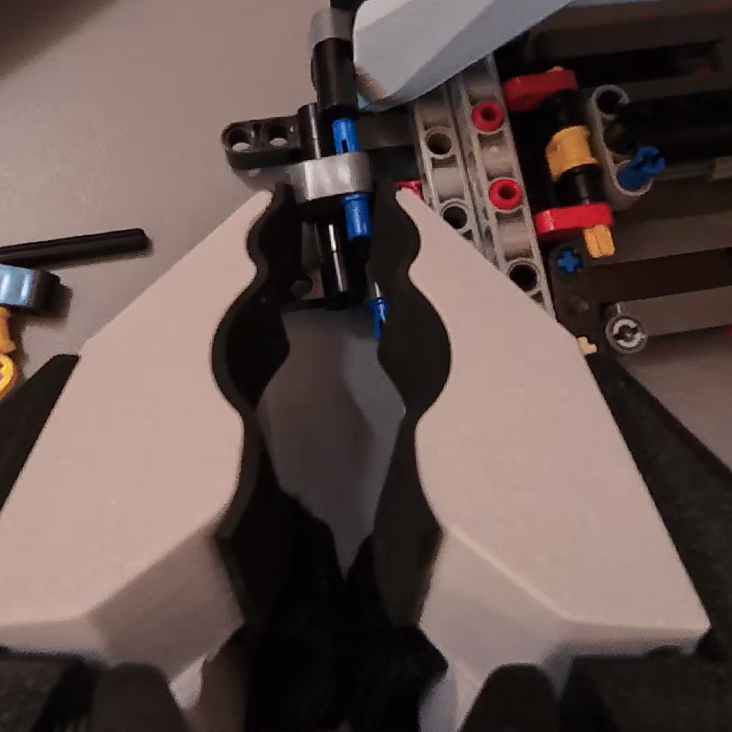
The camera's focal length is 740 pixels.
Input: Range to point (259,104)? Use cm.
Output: Depth: 15.8 centimetres.
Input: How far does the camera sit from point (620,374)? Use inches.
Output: About 3.8 inches from the camera.
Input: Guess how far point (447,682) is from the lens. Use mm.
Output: It's roughly 141 millimetres from the lens.
